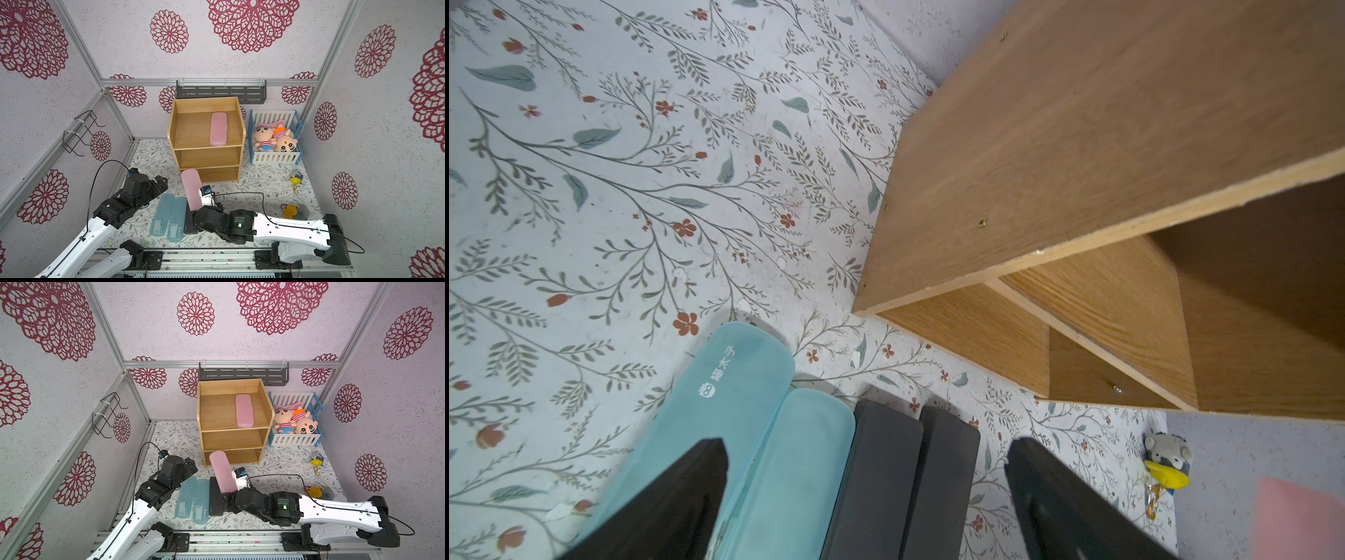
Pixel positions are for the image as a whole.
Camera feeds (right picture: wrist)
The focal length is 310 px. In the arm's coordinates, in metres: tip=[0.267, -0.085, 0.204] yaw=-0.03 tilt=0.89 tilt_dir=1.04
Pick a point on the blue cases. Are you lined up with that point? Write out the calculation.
Blue cases: pixel (760, 412)
Spot straight below the gripper: (754, 405)
Offset right in the picture ≈ 0.004 m
Offset up in the picture ≈ -0.005 m
Picture right, in the arm's axes = (cos(yaw), sin(yaw)) = (cos(-0.03), sin(-0.03)) = (1.000, -0.030)
Picture up, in the arm's axes = (-sin(yaw), cos(yaw)) = (0.030, 1.000)
Move = offset right × picture right + offset up × picture up = 0.004 × (1.000, -0.030) + (-0.005) × (0.030, 1.000) = (0.004, -0.005) m
Target = tip + move = (0.267, -0.085) + (0.004, -0.005) = (0.271, -0.090) m
Distance to move = √(0.004² + (-0.005)²) = 0.006 m
Lined up (within 0.02 m)? 0.006 < 0.02, so yes
